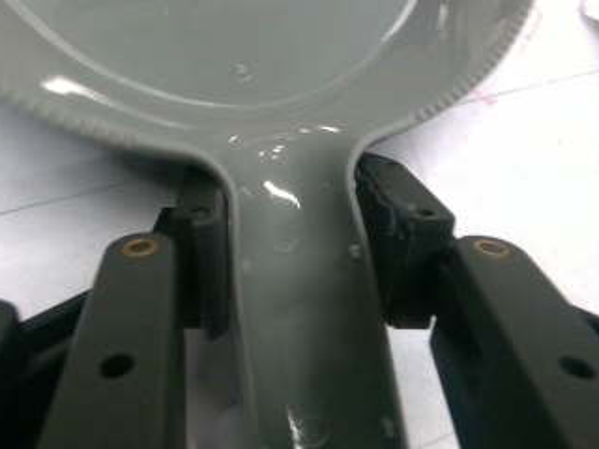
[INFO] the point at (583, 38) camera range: 5.8 inches
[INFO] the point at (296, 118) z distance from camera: 4.2 inches
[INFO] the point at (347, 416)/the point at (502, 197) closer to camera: the point at (347, 416)
